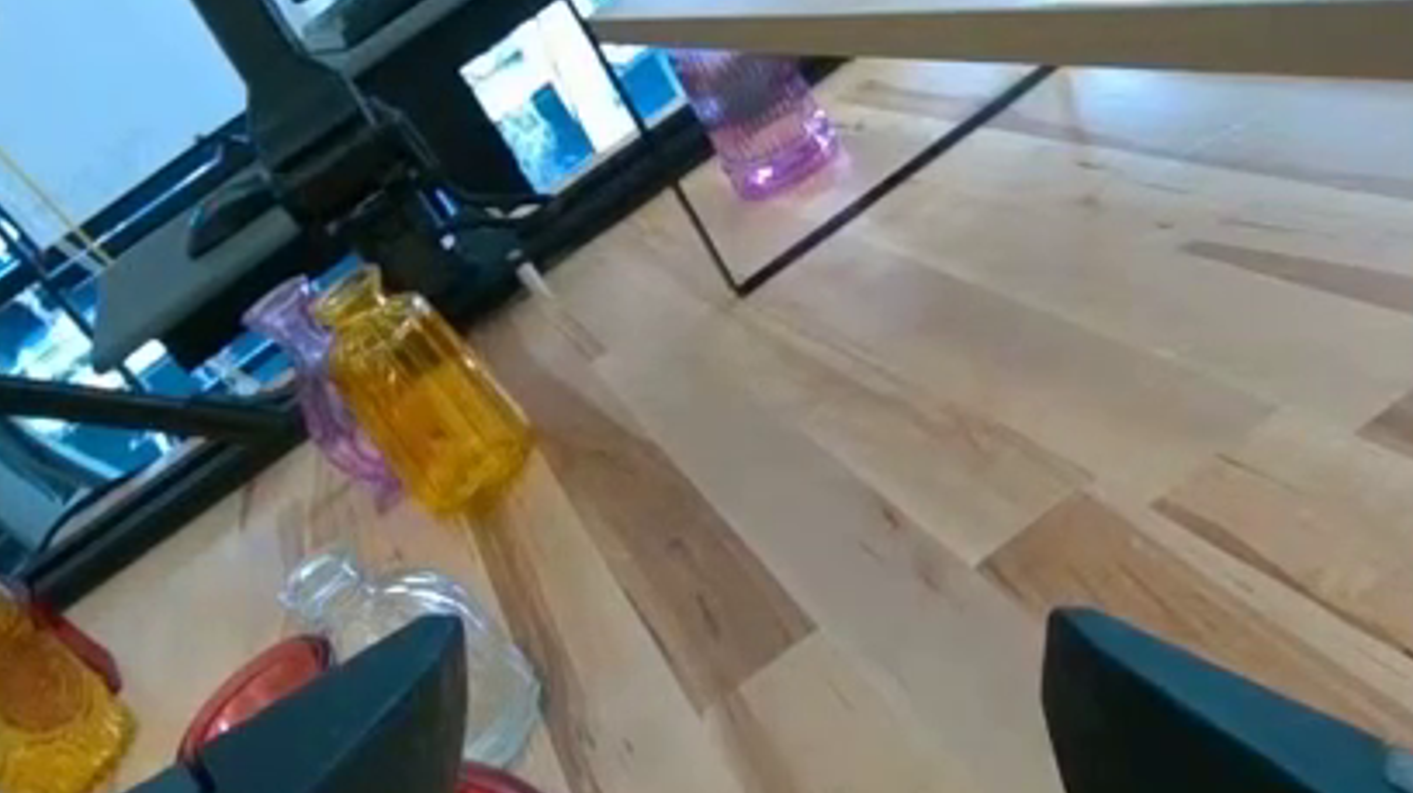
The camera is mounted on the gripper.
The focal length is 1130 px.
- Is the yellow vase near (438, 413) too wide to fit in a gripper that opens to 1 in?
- Yes
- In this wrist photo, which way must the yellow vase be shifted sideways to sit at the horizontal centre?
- Right
